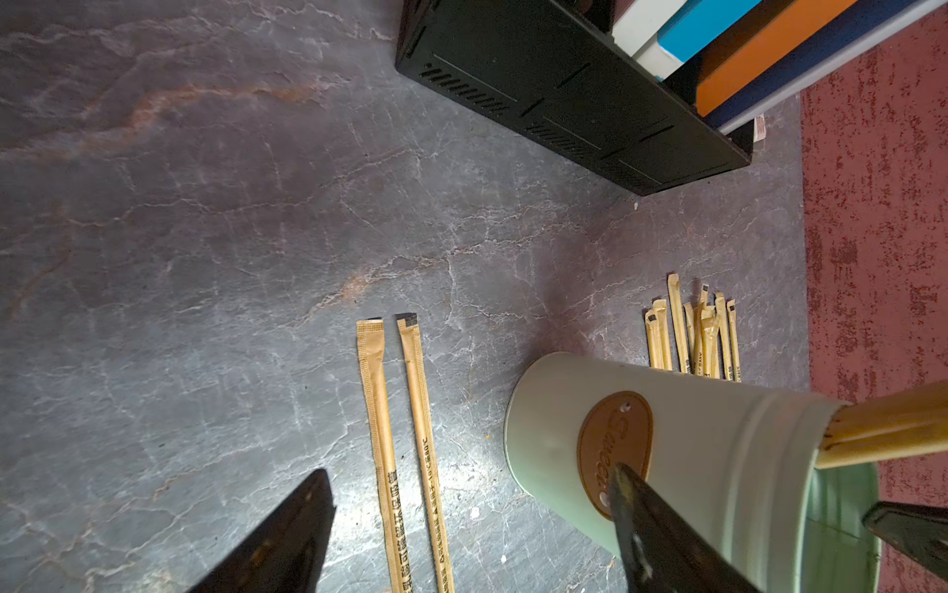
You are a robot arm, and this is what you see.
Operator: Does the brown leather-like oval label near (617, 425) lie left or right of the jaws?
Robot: Right, I think.
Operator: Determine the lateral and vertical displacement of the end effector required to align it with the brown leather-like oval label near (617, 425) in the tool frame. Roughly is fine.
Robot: You'd move 8 centimeters right and 5 centimeters down.
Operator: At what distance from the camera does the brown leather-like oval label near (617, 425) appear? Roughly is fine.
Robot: The depth is 17 centimeters.
